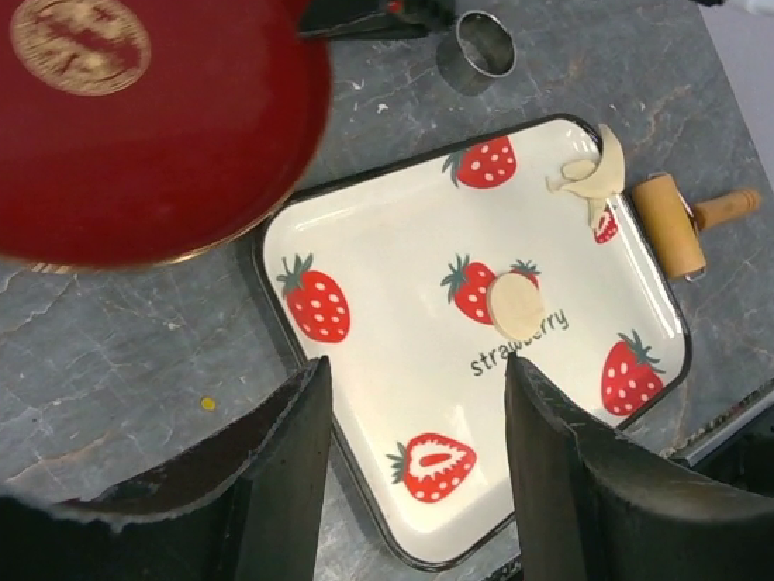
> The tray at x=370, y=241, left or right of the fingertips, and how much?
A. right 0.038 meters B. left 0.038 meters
B
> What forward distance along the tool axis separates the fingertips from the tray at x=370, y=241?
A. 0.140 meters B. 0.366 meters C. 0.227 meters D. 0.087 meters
C
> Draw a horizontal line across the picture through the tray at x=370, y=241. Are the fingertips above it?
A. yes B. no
B
